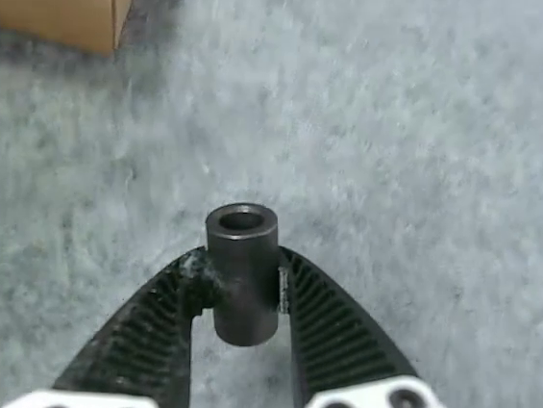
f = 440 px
d_depth(the point at column 111, row 91, the point at column 367, row 374): 3.9 inches
the point at column 530, row 56 depth from viewpoint: 10.6 inches
nearer to lens (the point at column 66, row 288 / the point at column 307, row 96): the point at column 66, row 288
the point at column 331, row 145 camera range: 8.2 inches
the point at column 129, row 98 distance from lens: 7.3 inches
